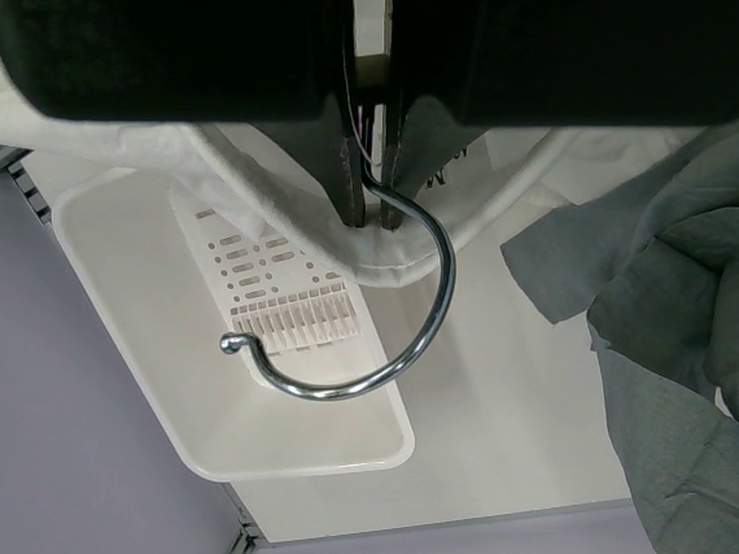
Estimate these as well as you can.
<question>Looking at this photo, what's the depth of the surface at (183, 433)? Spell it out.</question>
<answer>Fifty-six centimetres</answer>
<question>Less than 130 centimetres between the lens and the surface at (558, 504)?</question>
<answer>Yes</answer>
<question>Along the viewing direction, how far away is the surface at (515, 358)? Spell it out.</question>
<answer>Fifty-nine centimetres</answer>
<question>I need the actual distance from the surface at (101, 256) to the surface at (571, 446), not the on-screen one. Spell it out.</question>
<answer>Fifty-eight centimetres</answer>
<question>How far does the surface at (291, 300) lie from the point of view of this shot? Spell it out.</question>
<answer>Sixty-one centimetres</answer>
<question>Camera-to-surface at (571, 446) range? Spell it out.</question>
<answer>Sixty-two centimetres</answer>
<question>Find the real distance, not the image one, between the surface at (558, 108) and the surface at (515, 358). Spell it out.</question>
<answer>Fifty-nine centimetres</answer>
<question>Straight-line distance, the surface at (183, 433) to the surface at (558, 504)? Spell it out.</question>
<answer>Forty-eight centimetres</answer>
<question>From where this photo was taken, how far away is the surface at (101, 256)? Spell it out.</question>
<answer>Fifty-one centimetres</answer>
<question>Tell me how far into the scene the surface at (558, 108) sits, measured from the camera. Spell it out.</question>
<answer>Three centimetres</answer>
